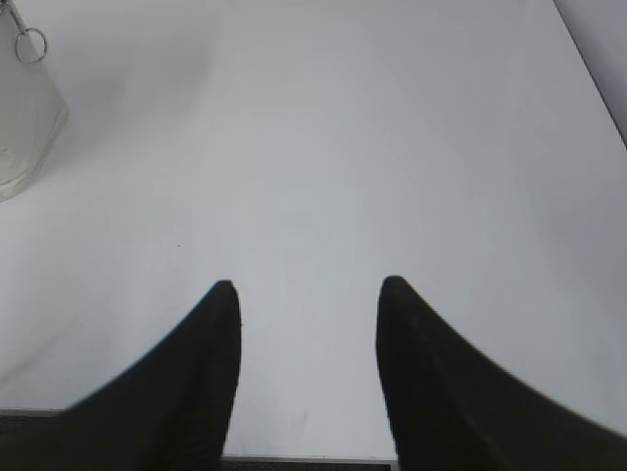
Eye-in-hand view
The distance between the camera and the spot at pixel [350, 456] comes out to 30 cm.
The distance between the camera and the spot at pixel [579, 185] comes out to 43 cm.
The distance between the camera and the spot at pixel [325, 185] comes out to 42 cm.
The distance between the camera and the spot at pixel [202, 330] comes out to 9 cm.
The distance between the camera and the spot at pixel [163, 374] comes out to 8 cm.
